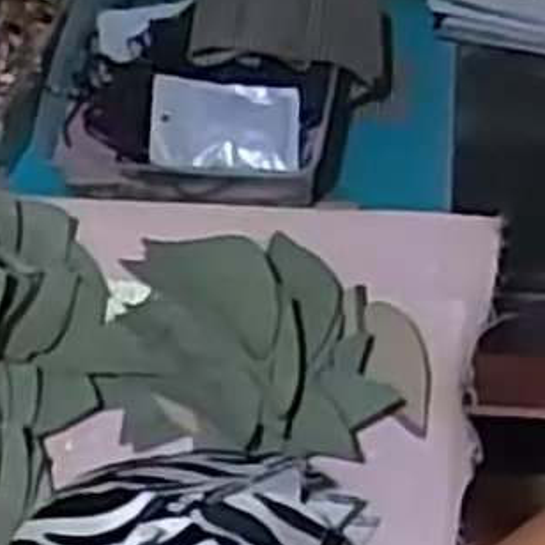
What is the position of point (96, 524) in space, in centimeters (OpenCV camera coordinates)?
(-8.3, 11.8, 58.2)

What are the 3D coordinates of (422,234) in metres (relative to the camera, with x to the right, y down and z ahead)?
(0.082, -0.021, 0.692)

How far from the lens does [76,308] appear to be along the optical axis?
67.0cm

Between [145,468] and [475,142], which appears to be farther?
[475,142]

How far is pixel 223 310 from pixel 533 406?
65.4cm

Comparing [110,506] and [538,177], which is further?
[538,177]

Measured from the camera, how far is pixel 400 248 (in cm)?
68.6

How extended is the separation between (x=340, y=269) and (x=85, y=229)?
0.144 m

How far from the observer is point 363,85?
88.9cm

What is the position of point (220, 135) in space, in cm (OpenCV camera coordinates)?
(-3.5, -9.0, 83.4)

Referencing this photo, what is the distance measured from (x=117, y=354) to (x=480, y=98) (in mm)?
421

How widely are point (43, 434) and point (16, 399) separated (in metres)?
0.025

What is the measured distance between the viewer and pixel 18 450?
623mm

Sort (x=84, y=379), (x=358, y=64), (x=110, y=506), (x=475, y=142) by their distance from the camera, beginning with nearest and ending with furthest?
(x=110, y=506)
(x=84, y=379)
(x=358, y=64)
(x=475, y=142)

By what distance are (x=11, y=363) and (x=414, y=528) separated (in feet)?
0.731

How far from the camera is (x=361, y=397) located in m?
0.621

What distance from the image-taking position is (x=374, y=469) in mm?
625

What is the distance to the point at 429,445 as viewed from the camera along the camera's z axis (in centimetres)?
63.2

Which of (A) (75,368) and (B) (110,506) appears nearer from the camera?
(B) (110,506)

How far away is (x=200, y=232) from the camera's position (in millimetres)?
694

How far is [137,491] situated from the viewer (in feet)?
1.942

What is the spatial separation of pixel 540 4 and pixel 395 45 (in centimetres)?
11.1

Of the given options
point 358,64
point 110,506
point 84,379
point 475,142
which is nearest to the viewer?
point 110,506
